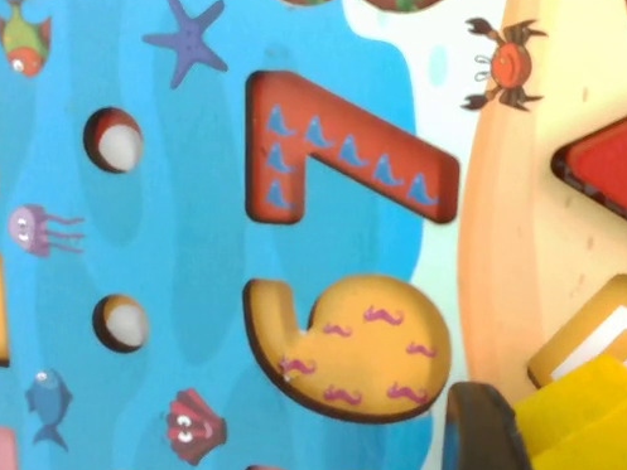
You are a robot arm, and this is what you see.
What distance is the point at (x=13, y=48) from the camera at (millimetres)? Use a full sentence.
The z-distance from the camera to the point at (x=13, y=48) is 147 mm.
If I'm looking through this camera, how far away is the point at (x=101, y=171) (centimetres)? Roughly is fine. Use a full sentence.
The point at (x=101, y=171) appears at a camera distance of 15 cm.
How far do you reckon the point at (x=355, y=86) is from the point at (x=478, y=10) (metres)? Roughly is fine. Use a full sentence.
The direct distance between the point at (x=355, y=86) and the point at (x=478, y=10) works out to 0.02 m.
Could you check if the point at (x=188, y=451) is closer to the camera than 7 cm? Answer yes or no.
no
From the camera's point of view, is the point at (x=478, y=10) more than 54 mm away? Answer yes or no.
yes
